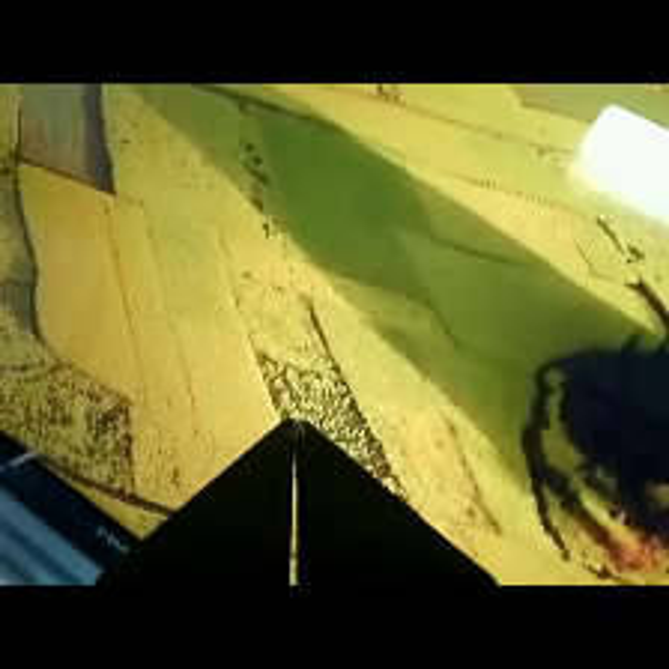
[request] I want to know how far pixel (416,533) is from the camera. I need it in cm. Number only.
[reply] 11.0
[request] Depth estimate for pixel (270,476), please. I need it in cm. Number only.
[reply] 13.0
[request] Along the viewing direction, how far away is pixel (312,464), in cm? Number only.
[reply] 13.6
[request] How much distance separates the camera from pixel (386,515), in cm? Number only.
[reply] 11.5
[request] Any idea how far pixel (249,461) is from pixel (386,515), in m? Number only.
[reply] 0.033
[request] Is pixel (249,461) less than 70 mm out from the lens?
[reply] No
